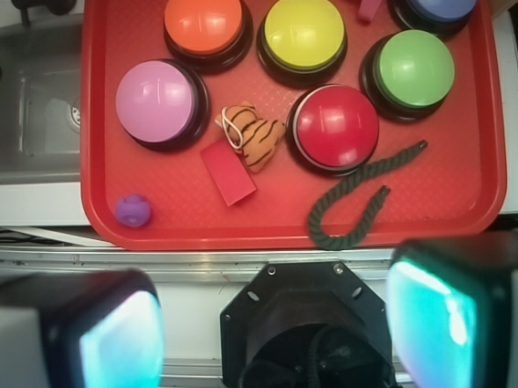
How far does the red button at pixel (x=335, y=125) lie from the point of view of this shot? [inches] 10.1 inches
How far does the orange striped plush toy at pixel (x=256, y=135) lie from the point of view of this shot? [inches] 10.0 inches
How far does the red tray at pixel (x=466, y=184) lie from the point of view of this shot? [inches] 11.6 inches
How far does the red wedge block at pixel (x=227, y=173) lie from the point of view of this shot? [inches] 10.7 inches
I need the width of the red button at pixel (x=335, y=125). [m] 0.074 metres
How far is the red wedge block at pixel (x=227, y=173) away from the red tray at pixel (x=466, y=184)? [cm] 23.5 centimetres
